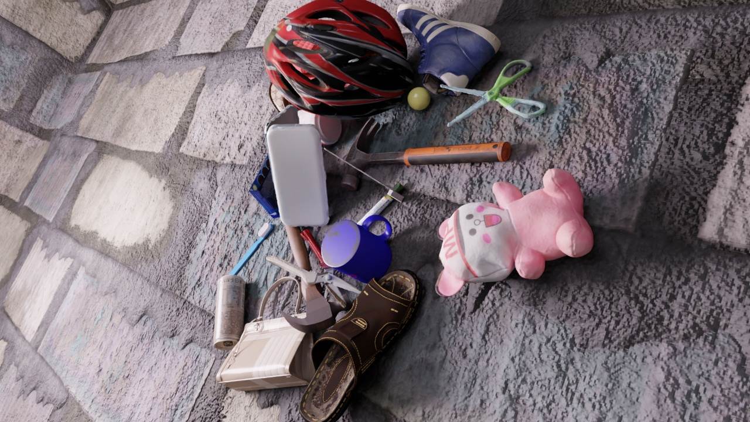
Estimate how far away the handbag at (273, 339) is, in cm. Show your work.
Edge pixels: (297, 279), (232, 389)
Physical size across the view ≈ 22.5 cm
Size in the image = √((297 − 232)² + (389 − 279)²) = 128 px
Focal length ≈ 540 px
Distance from the camera = focal length × physical size / size in the image = 540 × 22.5 / 128 = 94.9 cm
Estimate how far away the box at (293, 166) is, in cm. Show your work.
Edge pixels: (288, 105), (304, 226)
Physical size across the view ≈ 22.3 cm
Size in the image = √((304 − 288)² + (226 − 105)²) = 122 px
Distance from the camera = focal length × physical size / size in the image = 540 × 22.3 / 122 = 98.7 cm
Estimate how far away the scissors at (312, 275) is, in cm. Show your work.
Edge pixels: (288, 226), (357, 293)
Physical size across the view ≈ 16.4 cm
Size in the image = √((357 − 288)² + (293 − 226)²) = 96 px
Distance from the camera = focal length × physical size / size in the image = 540 × 16.4 / 96 = 92.2 cm
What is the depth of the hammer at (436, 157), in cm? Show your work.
Edge pixels: (342, 178), (510, 145)
Physical size across the view ≈ 28.8 cm
Size in the image = √((510 − 342)² + (178 − 145)²) = 171 px
Distance from the camera = focal length × physical size / size in the image = 540 × 28.8 / 171 = 90.9 cm
